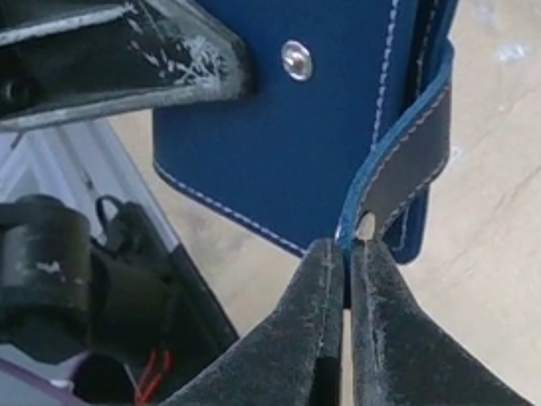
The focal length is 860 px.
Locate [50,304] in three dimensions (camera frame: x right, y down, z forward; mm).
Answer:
(-123, 57, 504)

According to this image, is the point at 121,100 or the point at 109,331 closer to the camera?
the point at 121,100

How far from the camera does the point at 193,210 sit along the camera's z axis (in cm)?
64.0

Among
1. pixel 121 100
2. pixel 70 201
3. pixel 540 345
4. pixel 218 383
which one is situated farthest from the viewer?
pixel 70 201

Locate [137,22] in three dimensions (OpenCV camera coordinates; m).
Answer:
(-0.031, -0.042, 0.204)

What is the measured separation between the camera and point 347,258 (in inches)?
5.25

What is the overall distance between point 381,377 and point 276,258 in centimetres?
48.2

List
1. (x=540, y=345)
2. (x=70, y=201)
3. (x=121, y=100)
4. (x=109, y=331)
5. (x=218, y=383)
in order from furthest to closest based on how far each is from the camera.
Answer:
1. (x=70, y=201)
2. (x=109, y=331)
3. (x=540, y=345)
4. (x=121, y=100)
5. (x=218, y=383)

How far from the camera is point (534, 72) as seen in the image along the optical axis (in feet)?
1.54

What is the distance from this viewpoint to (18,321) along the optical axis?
0.51m

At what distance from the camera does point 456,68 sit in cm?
50.7

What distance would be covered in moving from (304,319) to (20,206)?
0.45 m

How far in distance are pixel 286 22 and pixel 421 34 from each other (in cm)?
3.1

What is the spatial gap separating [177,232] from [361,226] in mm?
511

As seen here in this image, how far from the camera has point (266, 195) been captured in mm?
212

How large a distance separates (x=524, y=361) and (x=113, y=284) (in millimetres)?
268

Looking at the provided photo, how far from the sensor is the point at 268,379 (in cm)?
8.7

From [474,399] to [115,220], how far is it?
24.17 inches

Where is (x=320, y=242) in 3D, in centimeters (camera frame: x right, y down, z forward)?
(0.8, 0.6, 14.1)

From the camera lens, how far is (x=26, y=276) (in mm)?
505

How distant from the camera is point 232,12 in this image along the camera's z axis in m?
0.19

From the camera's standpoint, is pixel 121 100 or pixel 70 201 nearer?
pixel 121 100
